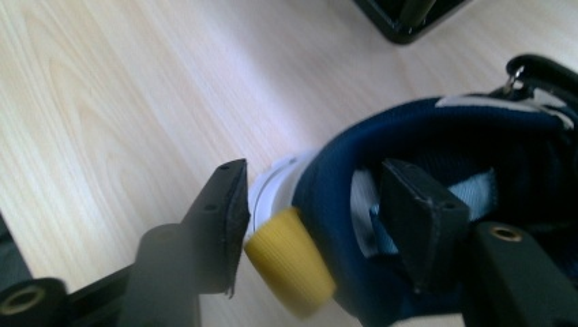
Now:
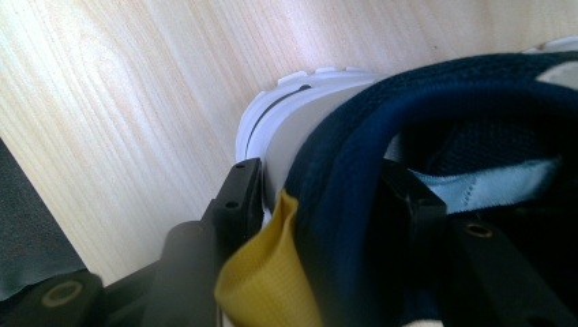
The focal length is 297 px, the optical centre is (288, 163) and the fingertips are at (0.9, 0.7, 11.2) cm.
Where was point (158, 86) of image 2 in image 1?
[172, 186]
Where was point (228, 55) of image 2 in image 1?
[228, 152]
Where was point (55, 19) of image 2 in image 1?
[89, 148]
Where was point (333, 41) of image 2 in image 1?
[309, 131]
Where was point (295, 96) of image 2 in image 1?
[285, 169]
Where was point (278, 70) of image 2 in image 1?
[270, 158]
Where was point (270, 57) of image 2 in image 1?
[262, 150]
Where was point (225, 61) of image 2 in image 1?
[226, 157]
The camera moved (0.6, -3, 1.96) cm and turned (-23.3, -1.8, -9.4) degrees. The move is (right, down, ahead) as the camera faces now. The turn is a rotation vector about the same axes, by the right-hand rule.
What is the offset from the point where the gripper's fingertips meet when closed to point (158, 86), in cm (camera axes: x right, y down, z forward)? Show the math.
In image 1: (172, 186)
Lens distortion: small
With the camera's turn undone = (172, 186) rotated by (23.3, 1.8, 9.4) degrees = (183, 42)
Parallax in y = 42 - 86 = -44 px
Pixels from centre = 42 - 163 = -121 px
Depth = (focal length × move down - pixels from centre × move ahead) / parallax = (297 × (-3) - (-121) × 1.96) / (-44) = (-891 - (-237.16)) / (-44) = -653.84 / (-44) = 14.9 cm
Right of the camera = (x - centre x) × depth / focal length = (158 - 288) × 14.9 / 297 = -6.5 cm
Down from the camera = (y - centre y) × depth / focal length = (86 - 163) × 14.9 / 297 = -3.9 cm
From the fingertips = (right, down, depth) - fingertips = (-6.5, -3.9, 14.9) - (0.9, 0.7, 11.2) = (-7.4, -4.6, 3.7) cm
Between the fingers? no
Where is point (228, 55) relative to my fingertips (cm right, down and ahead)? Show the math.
In image 1: (228, 152)
Lens distortion: small
With the camera's turn undone = (228, 152) rotated by (23.3, 1.8, 9.4) degrees = (245, 12)
Parallax in y = 12 - 55 = -43 px
Pixels from centre = 12 - 163 = -151 px
Depth = (focal length × move down - pixels from centre × move ahead) / parallax = (297 × (-3) - (-151) × 1.96) / (-43) = (-891 - (-295.96)) / (-43) = -595.04 / (-43) = 13.8 cm
Right of the camera = (x - centre x) × depth / focal length = (228 - 288) × 13.8 / 297 = -2.8 cm
Down from the camera = (y - centre y) × depth / focal length = (55 - 163) × 13.8 / 297 = -5.0 cm
From the fingertips = (right, down, depth) - fingertips = (-2.8, -5.0, 13.8) - (0.9, 0.7, 11.2) = (-3.7, -5.7, 2.6) cm
Between the fingers? no
